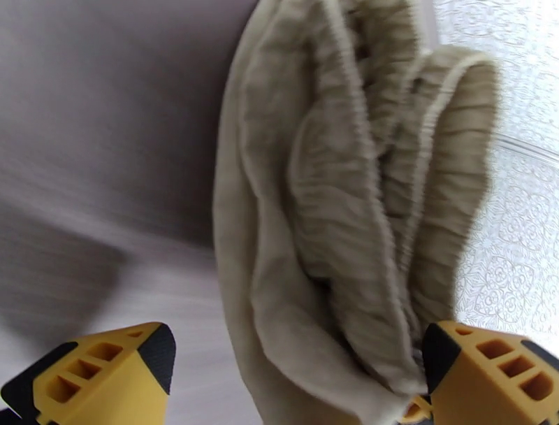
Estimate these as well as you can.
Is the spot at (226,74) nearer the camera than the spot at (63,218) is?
No

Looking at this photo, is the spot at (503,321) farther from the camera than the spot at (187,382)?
Yes

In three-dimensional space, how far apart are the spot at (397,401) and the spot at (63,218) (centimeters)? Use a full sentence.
In the real scene, the spot at (397,401) and the spot at (63,218) are separated by 13.7 centimetres, point to point.

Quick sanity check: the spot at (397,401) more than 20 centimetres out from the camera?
No

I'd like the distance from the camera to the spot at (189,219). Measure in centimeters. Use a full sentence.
From the viewpoint of this photo, the spot at (189,219) is 11.8 centimetres away.

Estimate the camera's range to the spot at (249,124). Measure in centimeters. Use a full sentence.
In camera coordinates, the spot at (249,124) has a depth of 10.8 centimetres.

